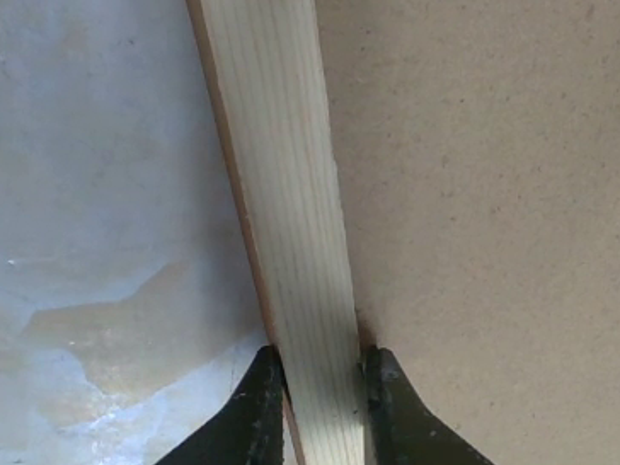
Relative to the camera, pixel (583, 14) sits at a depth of 13 centimeters.
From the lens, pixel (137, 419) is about 15 centimeters away.
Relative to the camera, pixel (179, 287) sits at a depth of 14 centimeters.
